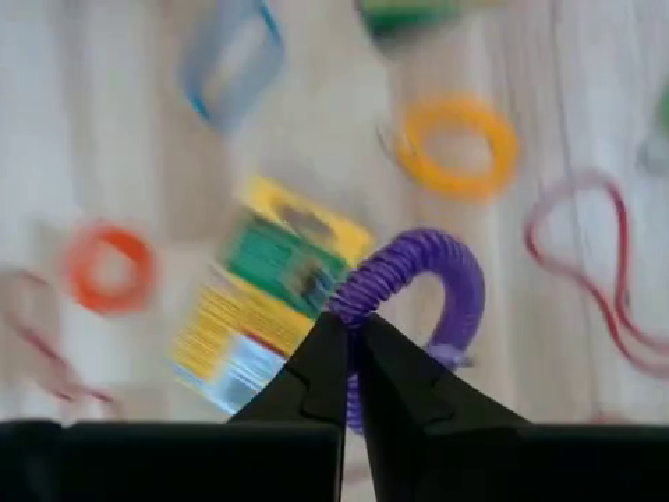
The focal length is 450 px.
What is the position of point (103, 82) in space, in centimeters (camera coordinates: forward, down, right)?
(26.1, -10.0, -13.8)

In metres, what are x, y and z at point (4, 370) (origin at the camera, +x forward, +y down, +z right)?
(0.272, 0.076, -0.209)

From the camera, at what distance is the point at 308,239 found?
22.1 cm

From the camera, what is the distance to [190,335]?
9.20 inches

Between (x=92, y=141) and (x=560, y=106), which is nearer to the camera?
(x=560, y=106)

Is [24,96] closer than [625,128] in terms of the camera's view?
No

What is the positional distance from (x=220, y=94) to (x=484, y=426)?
0.760 ft

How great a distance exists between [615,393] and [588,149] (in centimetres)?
10.8

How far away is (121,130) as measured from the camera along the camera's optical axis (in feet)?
0.85

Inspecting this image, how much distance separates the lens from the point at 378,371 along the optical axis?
0.08m

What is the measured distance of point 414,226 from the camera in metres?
0.22

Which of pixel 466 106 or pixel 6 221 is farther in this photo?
pixel 6 221

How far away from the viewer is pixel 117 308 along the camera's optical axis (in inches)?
10.06

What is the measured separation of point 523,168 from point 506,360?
89 mm

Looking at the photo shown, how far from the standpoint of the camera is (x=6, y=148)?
275mm

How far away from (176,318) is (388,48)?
0.596ft

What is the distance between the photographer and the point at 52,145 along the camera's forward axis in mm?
268
